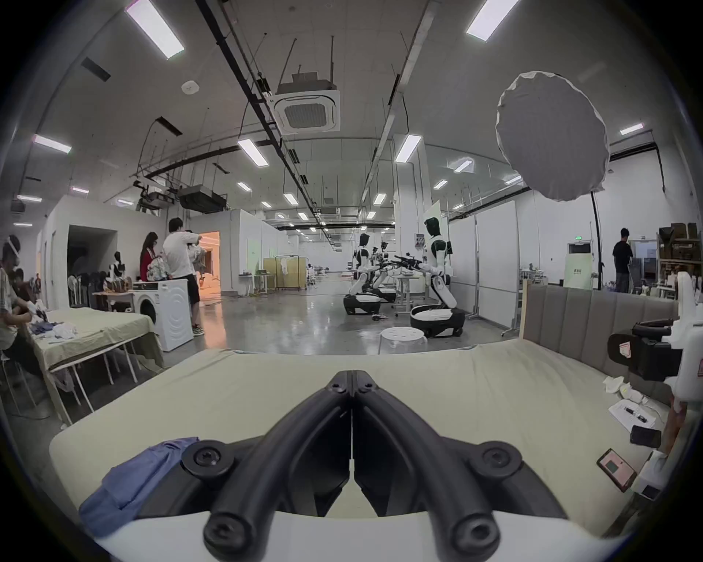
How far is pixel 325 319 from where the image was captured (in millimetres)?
3781

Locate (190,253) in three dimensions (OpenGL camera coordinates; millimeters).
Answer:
(-2291, 411, -2375)

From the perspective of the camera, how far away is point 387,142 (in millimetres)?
5812

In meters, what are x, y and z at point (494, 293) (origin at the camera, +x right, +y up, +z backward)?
(2.160, -0.173, -2.674)

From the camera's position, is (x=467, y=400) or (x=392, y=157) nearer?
(x=467, y=400)

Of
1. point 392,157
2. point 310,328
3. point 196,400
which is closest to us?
point 196,400

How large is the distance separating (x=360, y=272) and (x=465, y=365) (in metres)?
3.168

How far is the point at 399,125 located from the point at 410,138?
93.91 inches

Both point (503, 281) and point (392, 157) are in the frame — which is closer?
point (503, 281)

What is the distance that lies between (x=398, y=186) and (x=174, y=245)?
19.066ft

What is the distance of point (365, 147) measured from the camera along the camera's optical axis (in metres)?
6.069

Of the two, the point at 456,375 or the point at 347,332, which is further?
the point at 347,332

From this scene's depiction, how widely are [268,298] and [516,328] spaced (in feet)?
20.498

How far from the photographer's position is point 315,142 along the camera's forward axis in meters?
5.810

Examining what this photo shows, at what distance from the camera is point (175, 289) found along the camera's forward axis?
1960mm

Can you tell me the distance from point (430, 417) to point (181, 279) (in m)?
2.900

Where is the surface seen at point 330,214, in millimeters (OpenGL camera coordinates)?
(-876, 2811, -8324)

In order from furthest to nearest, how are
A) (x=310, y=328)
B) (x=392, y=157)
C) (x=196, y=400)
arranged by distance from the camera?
(x=392, y=157) > (x=310, y=328) > (x=196, y=400)

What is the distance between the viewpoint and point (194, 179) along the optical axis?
5.699 meters

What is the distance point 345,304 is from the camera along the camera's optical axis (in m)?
3.893

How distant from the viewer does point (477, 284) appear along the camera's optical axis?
313.6cm

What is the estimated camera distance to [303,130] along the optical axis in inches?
111.95

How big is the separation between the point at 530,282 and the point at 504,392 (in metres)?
0.813
